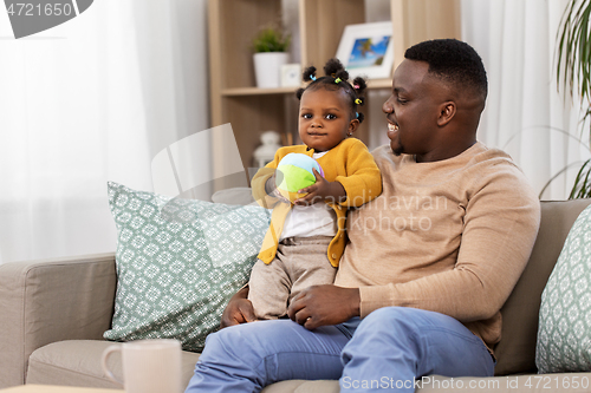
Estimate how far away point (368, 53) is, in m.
4.266
